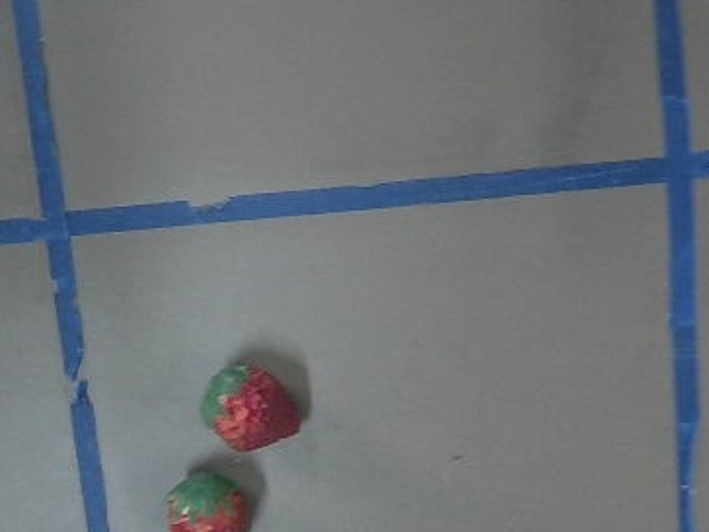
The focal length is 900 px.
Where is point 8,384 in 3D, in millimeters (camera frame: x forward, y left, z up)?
(368, 142, -49)

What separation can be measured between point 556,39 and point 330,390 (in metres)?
0.16

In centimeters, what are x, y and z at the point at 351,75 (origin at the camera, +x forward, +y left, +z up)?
(34.9, 0.1, 7.3)

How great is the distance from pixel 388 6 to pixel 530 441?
7.11 inches

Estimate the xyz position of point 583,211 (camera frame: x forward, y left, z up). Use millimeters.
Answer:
(354, -89, 21)

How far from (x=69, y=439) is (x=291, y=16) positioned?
0.634 ft

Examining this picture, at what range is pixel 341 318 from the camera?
36.2cm

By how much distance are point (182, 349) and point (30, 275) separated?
68mm

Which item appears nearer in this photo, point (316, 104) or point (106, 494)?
point (316, 104)

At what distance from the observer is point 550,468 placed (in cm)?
36.9

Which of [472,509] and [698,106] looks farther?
[472,509]

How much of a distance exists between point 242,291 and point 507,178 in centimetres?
11.3

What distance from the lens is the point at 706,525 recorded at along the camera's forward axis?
1.215 ft

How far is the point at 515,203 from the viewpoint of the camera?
13.95 inches

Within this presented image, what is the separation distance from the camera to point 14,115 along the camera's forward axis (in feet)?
1.16

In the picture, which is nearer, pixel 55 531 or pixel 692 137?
pixel 692 137

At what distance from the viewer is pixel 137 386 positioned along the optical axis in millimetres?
368

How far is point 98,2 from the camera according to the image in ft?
1.14

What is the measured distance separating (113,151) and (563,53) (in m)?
0.18

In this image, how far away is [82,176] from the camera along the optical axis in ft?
1.17

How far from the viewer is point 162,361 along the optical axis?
36.6 centimetres
